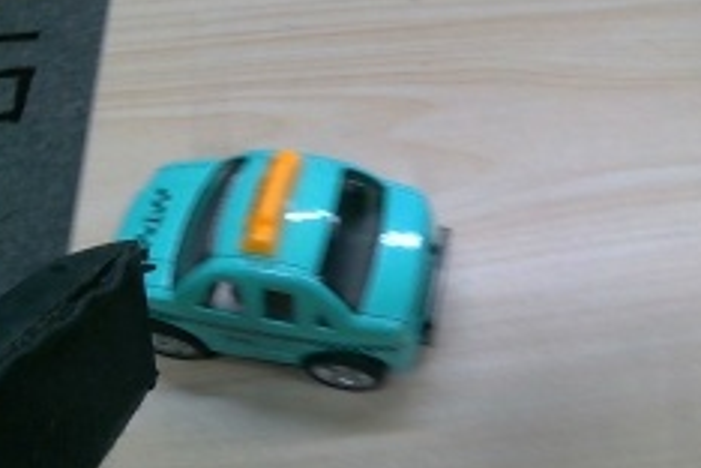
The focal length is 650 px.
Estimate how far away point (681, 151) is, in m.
0.17
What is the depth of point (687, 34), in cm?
18.9
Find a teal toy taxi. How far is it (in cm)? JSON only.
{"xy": [295, 244], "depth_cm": 11.2}
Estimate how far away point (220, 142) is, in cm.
16.8
